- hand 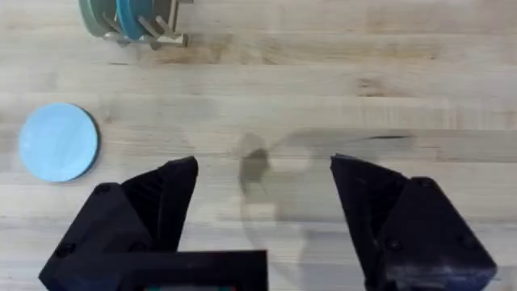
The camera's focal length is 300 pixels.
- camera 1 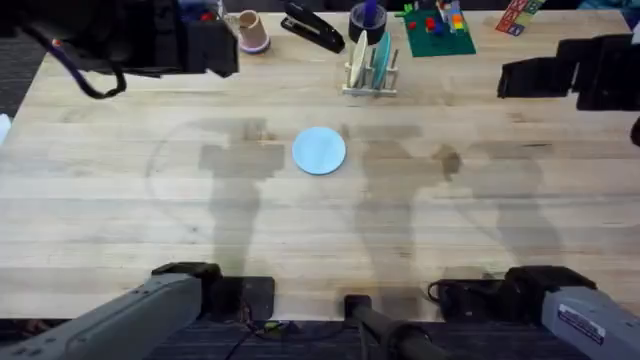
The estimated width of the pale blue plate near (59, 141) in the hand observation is 123 millimetres.
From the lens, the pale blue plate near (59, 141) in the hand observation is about 431 millimetres away.
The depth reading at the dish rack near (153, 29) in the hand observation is 400 millimetres.
